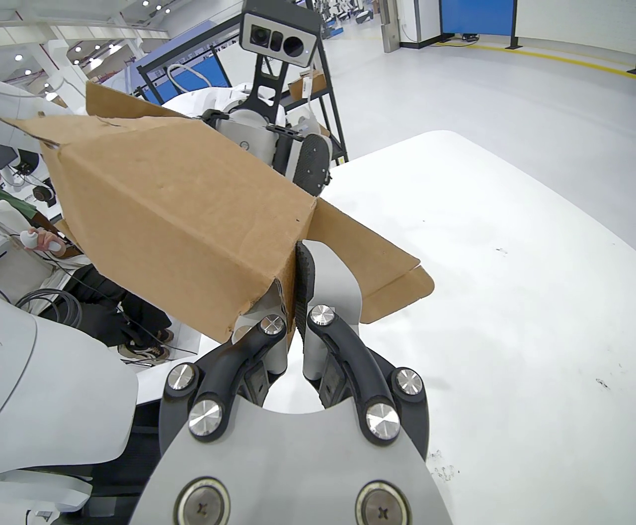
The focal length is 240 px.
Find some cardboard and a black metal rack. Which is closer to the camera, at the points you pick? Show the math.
Cardboard: at (180, 216), depth ≈ 8.0 cm
Black metal rack: at (226, 26), depth ≈ 86.1 cm
Comparison: 8.0 < 86.1
Answer: cardboard
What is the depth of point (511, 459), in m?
0.178
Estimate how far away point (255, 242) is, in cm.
9.0
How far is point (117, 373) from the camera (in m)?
0.369
